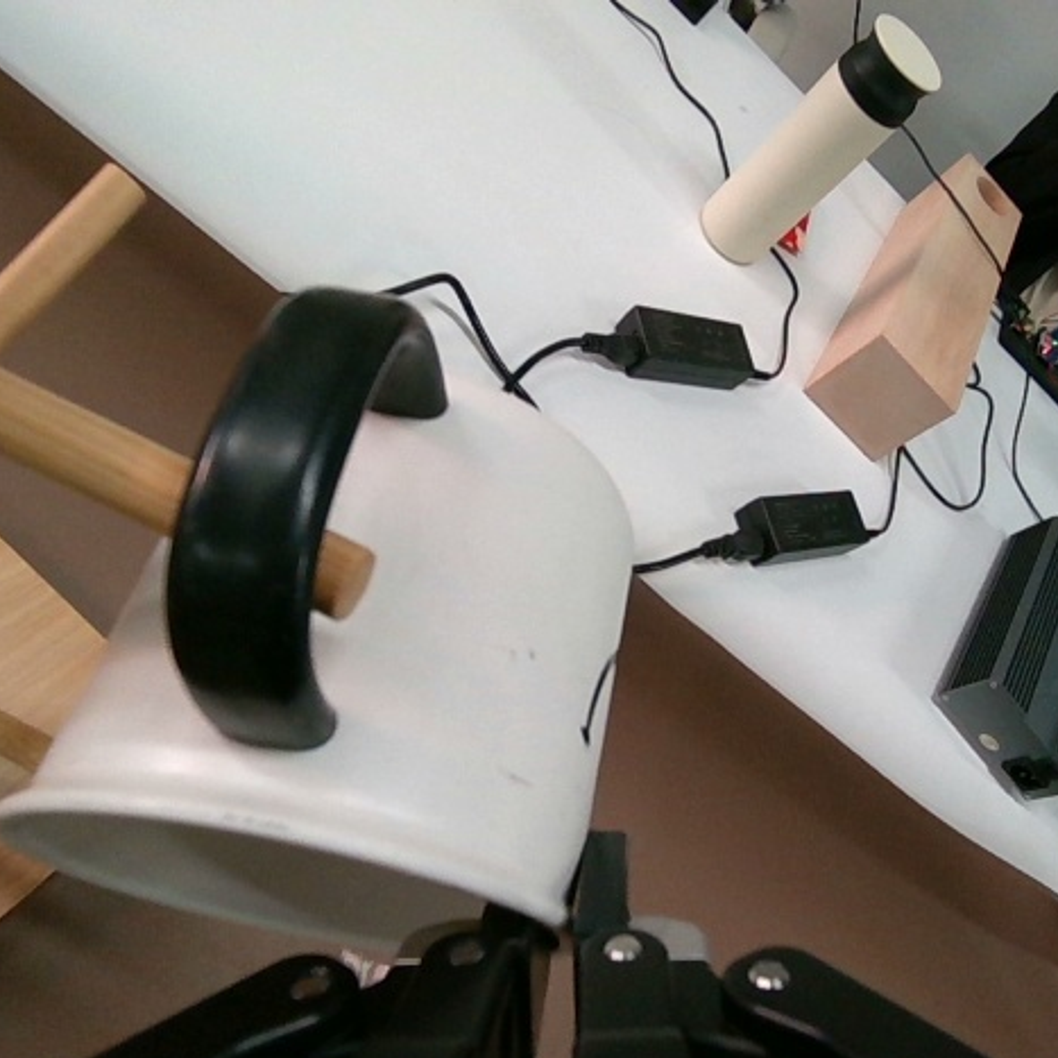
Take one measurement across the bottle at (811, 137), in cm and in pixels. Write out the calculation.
Actual size ≈ 6.3 cm
Endpoints: (791, 117), (848, 174)
Size in pixels = sqrt((848 - 791)^2 + (174 - 117)^2) = 81 px
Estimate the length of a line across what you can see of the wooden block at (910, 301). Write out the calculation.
Actual size ≈ 12.8 cm
Endpoints: (867, 277), (979, 340)
Size in pixels = sqrt((979 - 867)^2 + (340 - 277)^2) = 129 px
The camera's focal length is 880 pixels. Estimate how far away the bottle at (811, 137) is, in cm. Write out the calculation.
Distance from the camera = focal length * actual size / size in pixels = 880 * 6.3 / 81 = 68.4 cm
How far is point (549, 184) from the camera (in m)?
0.69
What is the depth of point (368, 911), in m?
0.16
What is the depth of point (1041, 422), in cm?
103.0
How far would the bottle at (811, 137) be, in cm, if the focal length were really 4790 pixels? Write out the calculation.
Distance from the camera = focal length * actual size / size in pixels = 4790 * 6.3 / 81 = 372.6 cm
